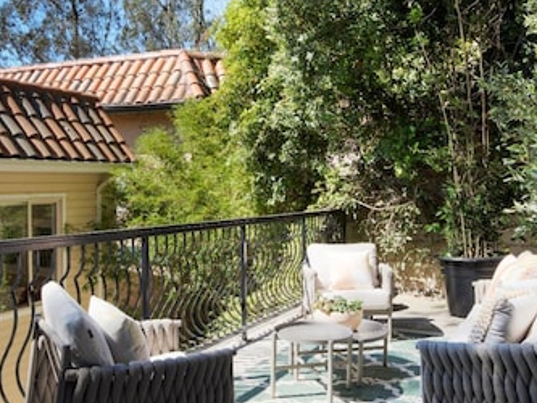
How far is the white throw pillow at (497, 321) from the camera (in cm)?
294.7
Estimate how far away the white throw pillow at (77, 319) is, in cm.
254.1
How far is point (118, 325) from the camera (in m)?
2.803
